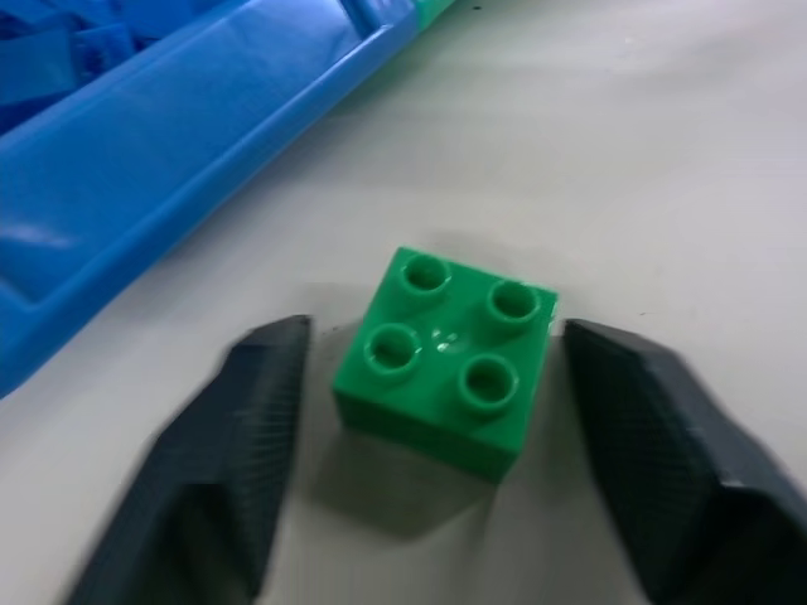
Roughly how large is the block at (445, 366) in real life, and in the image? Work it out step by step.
Real span ≈ 3.4 cm
Endpoints: (413, 448), (484, 271)
Apparent span = √((484 − 413)² + (448 − 271)²) = 191 px
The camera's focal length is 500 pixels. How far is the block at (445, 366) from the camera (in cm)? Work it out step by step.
Depth = focal length × real span / apparent span = 500 × 3.4 / 191 = 8.9 cm
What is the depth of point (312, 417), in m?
0.10
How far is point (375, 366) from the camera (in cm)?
8.0
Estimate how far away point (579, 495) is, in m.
0.09
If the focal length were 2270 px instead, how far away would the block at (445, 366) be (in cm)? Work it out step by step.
Depth = focal length × real span / apparent span = 2270 × 3.4 / 191 = 40.4 cm
